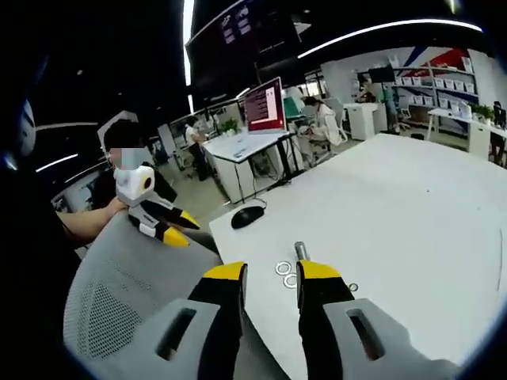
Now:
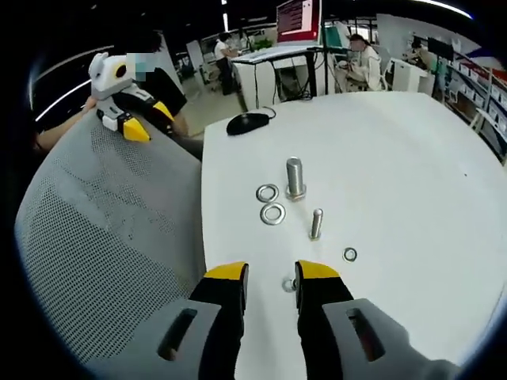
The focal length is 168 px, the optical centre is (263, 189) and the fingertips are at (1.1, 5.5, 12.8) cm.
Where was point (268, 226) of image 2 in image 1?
[291, 290]
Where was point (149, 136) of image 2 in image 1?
[188, 242]
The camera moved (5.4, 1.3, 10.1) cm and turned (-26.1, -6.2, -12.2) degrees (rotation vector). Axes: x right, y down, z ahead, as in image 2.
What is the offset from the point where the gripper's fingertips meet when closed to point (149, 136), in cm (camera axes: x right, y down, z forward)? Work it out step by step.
Same point in image 1: (188, 242)
Lens distortion: too large to triangulate
Depth ≈ 18.4 cm
Right of the camera ≈ -15.8 cm
Down from the camera ≈ -7.4 cm
From the fingertips = (right, down, depth) - fingertips = (-15.8, -7.4, 18.4) - (1.1, 5.5, 12.8) = (-16.9, -12.9, 5.6) cm
Would closing now pinch that exact spot? no
